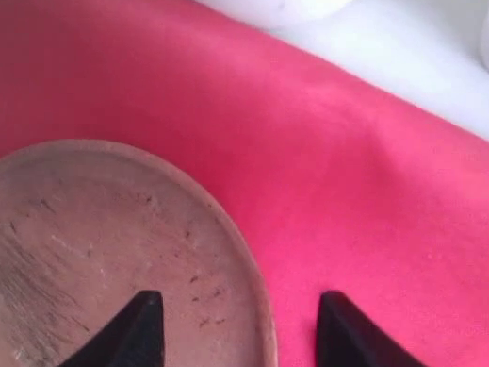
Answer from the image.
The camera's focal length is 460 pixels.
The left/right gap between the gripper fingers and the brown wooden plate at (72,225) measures 0.06 m to the left.
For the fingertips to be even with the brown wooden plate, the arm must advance 0.06 m.
